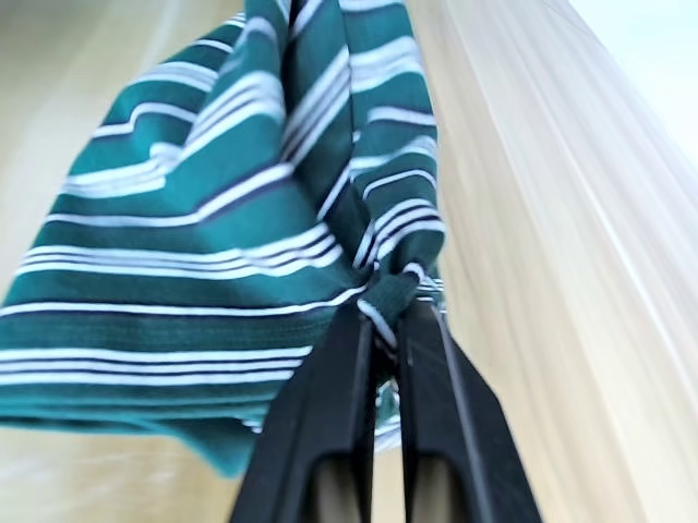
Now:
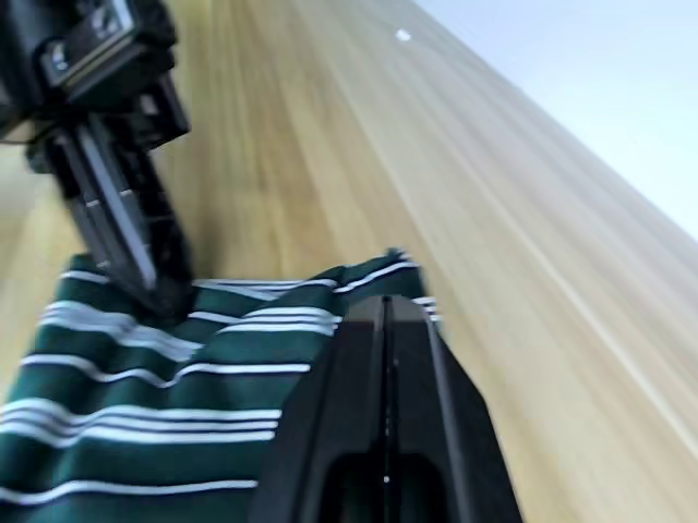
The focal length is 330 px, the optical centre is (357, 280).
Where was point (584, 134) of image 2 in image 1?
[652, 100]
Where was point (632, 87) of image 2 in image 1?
out of view
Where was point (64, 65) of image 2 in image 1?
out of view
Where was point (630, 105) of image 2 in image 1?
out of view
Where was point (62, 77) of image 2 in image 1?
out of view
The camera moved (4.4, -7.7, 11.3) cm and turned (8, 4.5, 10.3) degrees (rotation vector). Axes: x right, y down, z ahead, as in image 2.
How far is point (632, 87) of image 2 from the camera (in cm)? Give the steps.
Same point in image 1: out of view, so can't triangulate
Depth by eye ≈ 48.5 cm
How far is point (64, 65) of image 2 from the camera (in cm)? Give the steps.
Same point in image 1: out of view, so can't triangulate
Depth by eye ≈ 11.2 cm
